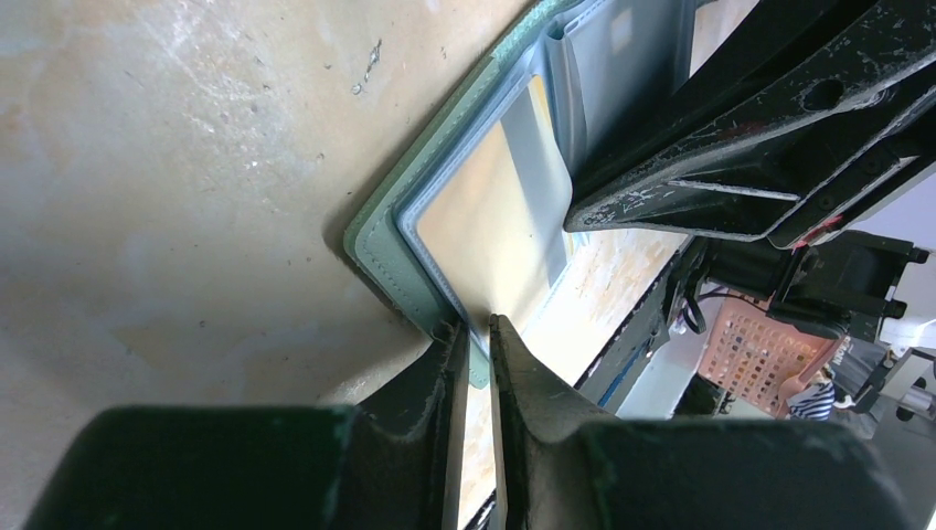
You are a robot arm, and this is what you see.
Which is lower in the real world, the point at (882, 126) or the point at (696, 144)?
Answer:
The point at (696, 144)
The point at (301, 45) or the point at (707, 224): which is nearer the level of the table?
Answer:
The point at (301, 45)
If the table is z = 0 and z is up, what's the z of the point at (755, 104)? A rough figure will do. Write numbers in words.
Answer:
Two inches
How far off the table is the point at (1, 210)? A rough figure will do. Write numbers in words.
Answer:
Zero inches
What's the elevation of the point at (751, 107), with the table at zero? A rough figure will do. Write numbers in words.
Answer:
Two inches
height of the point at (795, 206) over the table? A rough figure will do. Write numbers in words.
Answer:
Three inches
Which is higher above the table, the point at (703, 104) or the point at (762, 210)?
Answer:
The point at (762, 210)
